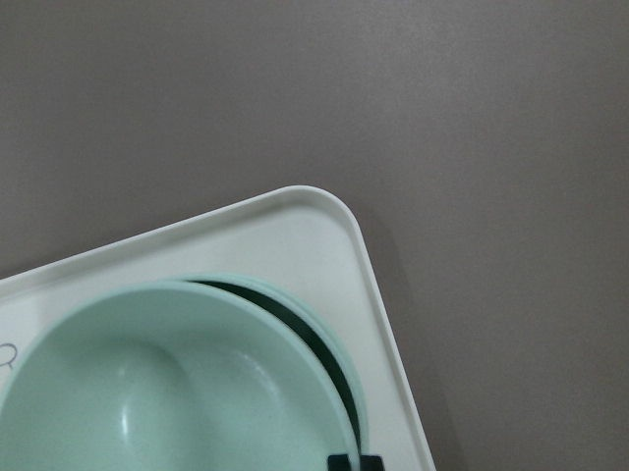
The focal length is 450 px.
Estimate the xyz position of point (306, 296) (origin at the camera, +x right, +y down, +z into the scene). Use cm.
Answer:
(-0.5, 3.5, 25.1)

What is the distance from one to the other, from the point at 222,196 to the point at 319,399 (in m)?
0.127

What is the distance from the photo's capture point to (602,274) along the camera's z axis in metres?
0.237

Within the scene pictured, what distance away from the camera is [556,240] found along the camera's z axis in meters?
0.240

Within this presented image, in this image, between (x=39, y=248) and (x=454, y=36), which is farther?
(x=39, y=248)

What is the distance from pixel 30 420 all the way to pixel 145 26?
220mm

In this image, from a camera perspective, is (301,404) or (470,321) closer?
(301,404)

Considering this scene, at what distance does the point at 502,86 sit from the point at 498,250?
90mm

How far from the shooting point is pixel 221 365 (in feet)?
0.702

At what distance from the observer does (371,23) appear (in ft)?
0.845

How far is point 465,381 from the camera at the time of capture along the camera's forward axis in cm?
24.2

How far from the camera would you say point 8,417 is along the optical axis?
0.584ft

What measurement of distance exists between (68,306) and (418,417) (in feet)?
0.685

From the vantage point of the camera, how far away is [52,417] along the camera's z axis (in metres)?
0.190

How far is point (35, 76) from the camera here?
27.9 centimetres

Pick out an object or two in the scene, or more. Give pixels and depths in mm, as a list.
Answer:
- bowl (177, 392): 214 mm

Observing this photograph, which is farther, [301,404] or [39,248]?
[39,248]

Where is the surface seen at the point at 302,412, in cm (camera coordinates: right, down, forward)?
(-0.6, 8.0, 20.4)
